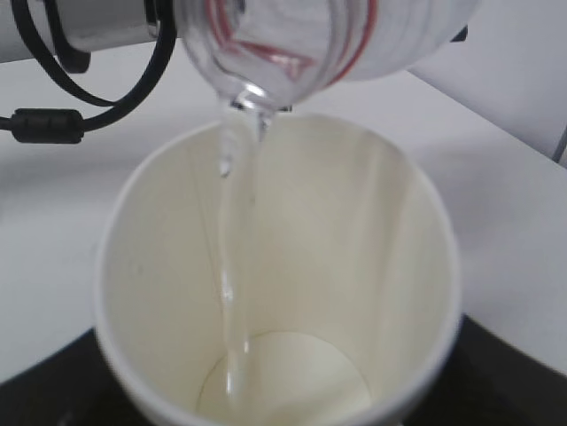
| sensor-to-point at <184, 98> distance | 0.495 m |
| the point at <472, 307> vs the point at <485, 31> nearer | The point at <472, 307> |
| direct distance the point at <472, 307>–the point at <6, 101> | 0.519 m |
| the point at <489, 83> distance from viewpoint | 0.435 m |
